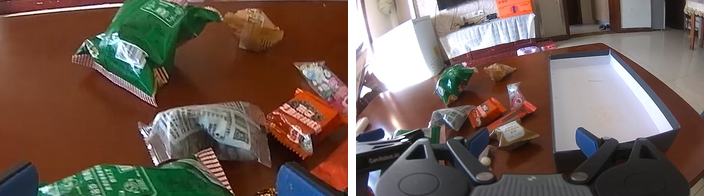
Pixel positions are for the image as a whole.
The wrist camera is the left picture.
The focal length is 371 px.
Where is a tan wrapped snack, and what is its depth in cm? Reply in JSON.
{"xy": [256, 30], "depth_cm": 40.4}
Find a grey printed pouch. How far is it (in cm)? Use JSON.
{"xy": [209, 130], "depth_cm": 25.3}
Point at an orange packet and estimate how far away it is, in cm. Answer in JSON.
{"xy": [300, 118], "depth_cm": 27.5}
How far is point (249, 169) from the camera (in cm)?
25.9
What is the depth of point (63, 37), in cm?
47.7
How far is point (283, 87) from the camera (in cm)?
35.2
